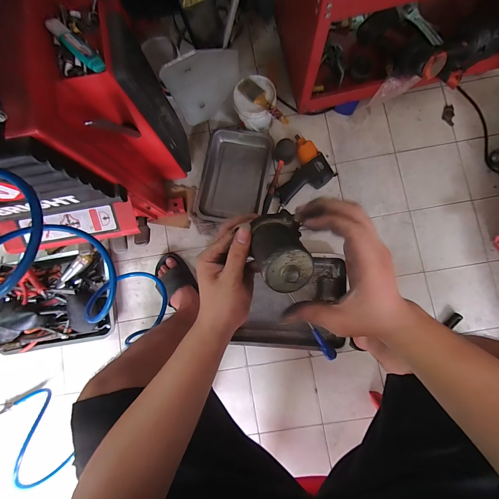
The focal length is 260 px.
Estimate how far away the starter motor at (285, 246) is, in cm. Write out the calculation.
Edges: (265, 214), (294, 291)
True size across the view ≈ 8.4 cm
Apparent size = sqrt((294 - 265)^2 + (291 - 214)^2) = 82 px
Depth = focal length * true size / apparent size = 260 * 8.4 / 82 = 26.6 cm
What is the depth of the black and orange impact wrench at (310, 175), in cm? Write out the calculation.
Edges: (276, 194), (326, 159)
True size across the view ≈ 19.8 cm
Apparent size = sqrt((326 - 276)^2 + (194 - 159)^2) = 61 px
Depth = focal length * true size / apparent size = 260 * 19.8 / 61 = 84.4 cm
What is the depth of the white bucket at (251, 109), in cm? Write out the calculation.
Edges: (255, 74), (255, 131)
True size across the view ≈ 18.1 cm
Apparent size = 131 - 74 = 57 px
Depth = focal length * true size / apparent size = 260 * 18.1 / 57 = 82.6 cm
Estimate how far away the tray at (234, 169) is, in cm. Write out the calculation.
Edges: (241, 128), (220, 222)
True size across the view ≈ 32.0 cm
Apparent size = sqrt((241 - 220)^2 + (222 - 128)^2) = 96 px
Depth = focal length * true size / apparent size = 260 * 32.0 / 96 = 86.7 cm
